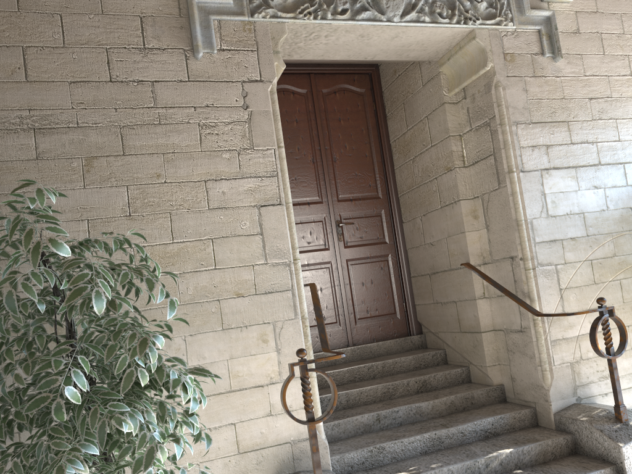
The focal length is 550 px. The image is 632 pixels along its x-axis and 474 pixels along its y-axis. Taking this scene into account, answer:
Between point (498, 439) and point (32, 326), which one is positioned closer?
point (32, 326)

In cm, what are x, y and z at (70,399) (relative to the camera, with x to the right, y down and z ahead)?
(-62, 35, 139)

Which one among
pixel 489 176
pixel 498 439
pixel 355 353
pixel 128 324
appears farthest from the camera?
pixel 355 353

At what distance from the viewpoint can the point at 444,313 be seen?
12.1 feet

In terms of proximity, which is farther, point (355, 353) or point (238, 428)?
point (355, 353)

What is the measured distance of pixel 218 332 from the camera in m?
2.43

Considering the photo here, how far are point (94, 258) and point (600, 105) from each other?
2.95m

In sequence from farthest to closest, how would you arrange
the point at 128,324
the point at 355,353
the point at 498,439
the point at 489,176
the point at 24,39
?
1. the point at 355,353
2. the point at 489,176
3. the point at 498,439
4. the point at 24,39
5. the point at 128,324

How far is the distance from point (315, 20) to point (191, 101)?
2.53 feet

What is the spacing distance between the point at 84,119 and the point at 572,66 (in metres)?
2.71

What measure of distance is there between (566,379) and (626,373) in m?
0.42

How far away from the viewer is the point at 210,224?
2468 millimetres

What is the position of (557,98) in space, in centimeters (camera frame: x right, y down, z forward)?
(140, -95, 317)

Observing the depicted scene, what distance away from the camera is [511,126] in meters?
3.05

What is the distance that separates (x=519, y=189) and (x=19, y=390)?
257 cm

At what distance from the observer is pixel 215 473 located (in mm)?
2359

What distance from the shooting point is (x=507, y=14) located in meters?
3.10

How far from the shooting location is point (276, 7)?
2671 mm

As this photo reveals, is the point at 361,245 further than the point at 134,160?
Yes

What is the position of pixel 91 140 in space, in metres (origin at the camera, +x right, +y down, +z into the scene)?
(-0.96, -0.52, 2.35)

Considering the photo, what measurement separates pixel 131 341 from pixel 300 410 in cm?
118

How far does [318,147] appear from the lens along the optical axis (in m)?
3.97

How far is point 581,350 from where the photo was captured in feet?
9.94
